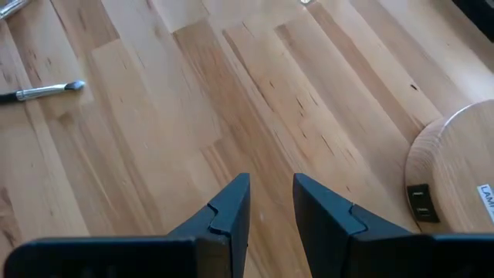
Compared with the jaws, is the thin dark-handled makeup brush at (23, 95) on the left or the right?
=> Left
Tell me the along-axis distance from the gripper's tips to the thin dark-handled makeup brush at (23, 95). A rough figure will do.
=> Around 5 inches
